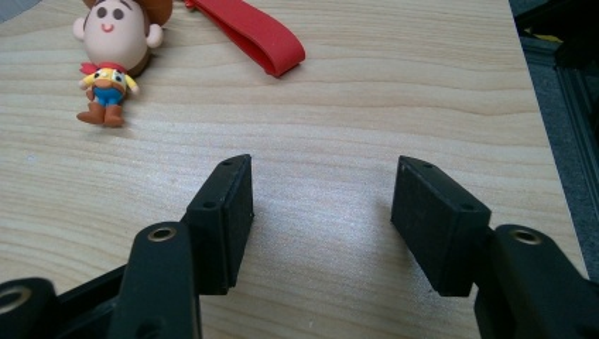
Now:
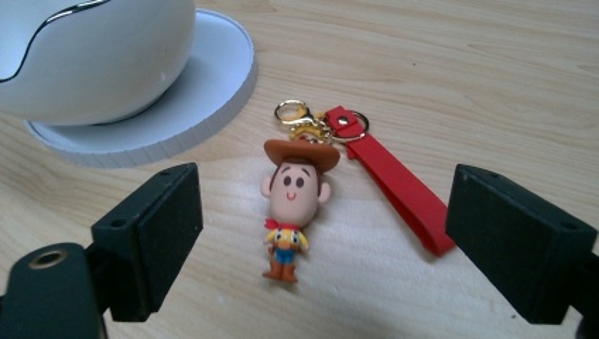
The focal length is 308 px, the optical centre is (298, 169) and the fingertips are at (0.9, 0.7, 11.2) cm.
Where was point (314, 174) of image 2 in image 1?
[138, 10]
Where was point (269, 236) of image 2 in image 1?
[85, 79]
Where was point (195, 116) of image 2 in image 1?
out of view
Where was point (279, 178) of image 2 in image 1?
[92, 13]
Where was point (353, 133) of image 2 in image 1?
out of view
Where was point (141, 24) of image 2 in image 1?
out of view
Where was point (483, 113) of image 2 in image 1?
out of view
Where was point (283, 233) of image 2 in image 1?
[102, 72]
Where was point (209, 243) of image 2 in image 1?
[19, 110]
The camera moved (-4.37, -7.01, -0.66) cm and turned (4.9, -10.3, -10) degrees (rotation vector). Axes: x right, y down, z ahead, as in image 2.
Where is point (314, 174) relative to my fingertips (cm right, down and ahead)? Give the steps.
Match in image 1: (138, 10)
Lens distortion: small
Without the rotation = (138, 10) rotated by (-4.9, 10.3, 10) degrees = (232, 33)
Disparity in y = 33 - 174 = -141 px
Pixels from centre = 33 - 169 = -136 px
Depth = (focal length * move down - pixels from centre * move ahead) / disparity = (308 * (-7.01) - (-136) * (-0.66)) / (-141) = (-2159.08 - 89.76) / (-141) = -2248.84 / (-141) = 15.9 cm
Right of the camera = (x - centre x) * depth / focal length = (314 - 298) * 15.9 / 308 = 0.8 cm
Down from the camera = (y - centre y) * depth / focal length = (174 - 169) * 15.9 / 308 = 0.3 cm
Offset = (right, down, depth) - fingertips = (0.8, 0.3, 15.9) - (0.9, 0.7, 11.2) = (-0.1, -0.4, 4.7) cm
If I closed now, would that point be between the fingertips? no
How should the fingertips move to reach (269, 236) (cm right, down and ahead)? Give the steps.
Match in image 1: (85, 79)
Lens distortion: small
Without the rotation = (85, 79) rotated by (-4.9, 10.3, 10) degrees = (176, 87)
Disparity in y = 87 - 236 = -149 px
Pixels from centre = 87 - 169 = -82 px
Depth = (focal length * move down - pixels from centre * move ahead) / disparity = (308 * (-7.01) - (-82) * (-0.66)) / (-149) = (-2159.08 - 54.12) / (-149) = -2213.2 / (-149) = 14.9 cm
Right of the camera = (x - centre x) * depth / focal length = (269 - 298) * 14.9 / 308 = -1.4 cm
Down from the camera = (y - centre y) * depth / focal length = (236 - 169) * 14.9 / 308 = 3.2 cm
Offset = (right, down, depth) - fingertips = (-1.4, 3.2, 14.9) - (0.9, 0.7, 11.2) = (-2.3, 2.5, 3.7) cm
If I closed now, would that point be between the fingertips? no
